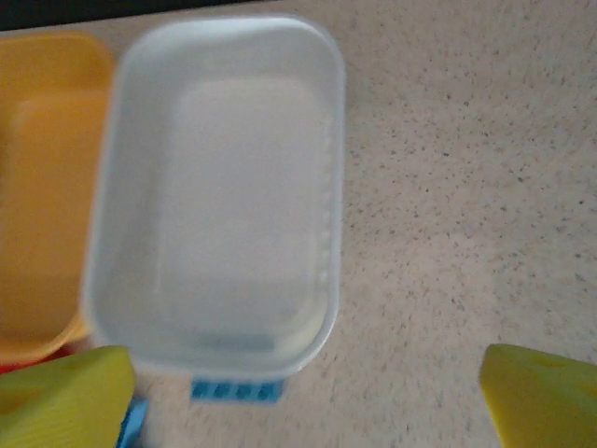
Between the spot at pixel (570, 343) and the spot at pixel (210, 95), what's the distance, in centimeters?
33.5 cm
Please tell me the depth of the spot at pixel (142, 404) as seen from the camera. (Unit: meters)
0.271 m
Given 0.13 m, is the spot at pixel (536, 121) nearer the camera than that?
nope
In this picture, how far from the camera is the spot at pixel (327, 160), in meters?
0.294 m
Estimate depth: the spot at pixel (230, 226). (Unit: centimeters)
29.7 cm
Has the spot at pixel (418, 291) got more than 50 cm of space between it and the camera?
nope
